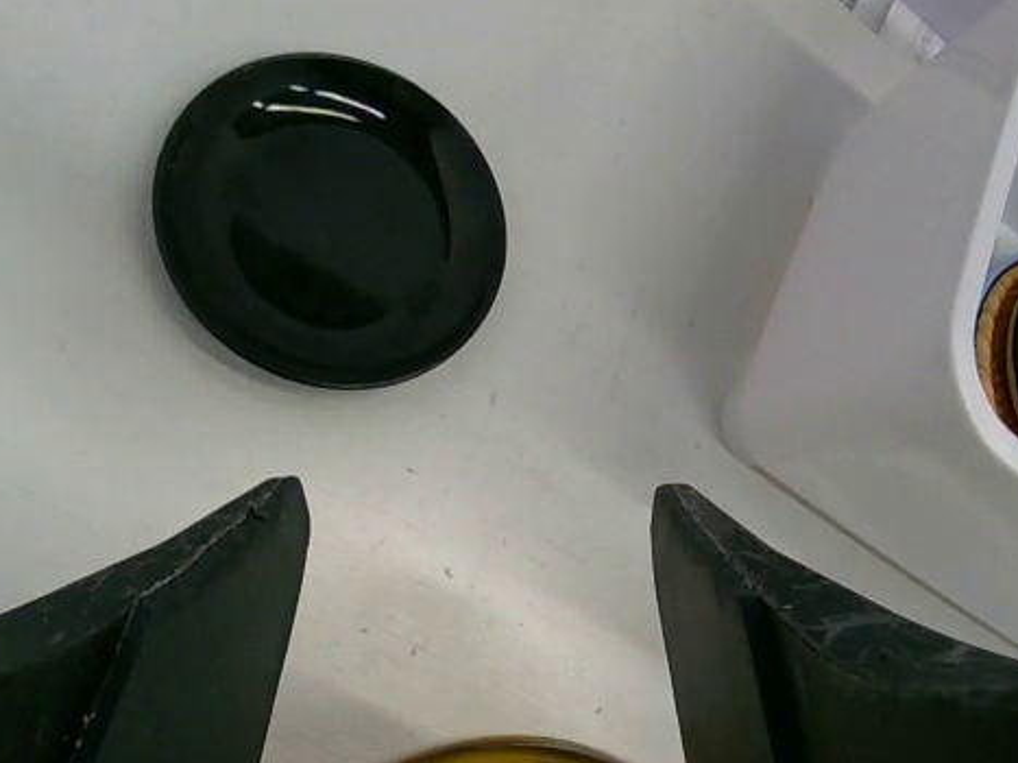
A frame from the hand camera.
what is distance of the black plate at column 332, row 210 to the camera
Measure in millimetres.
Around 373 millimetres.
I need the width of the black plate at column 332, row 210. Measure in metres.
It measures about 0.147 metres.
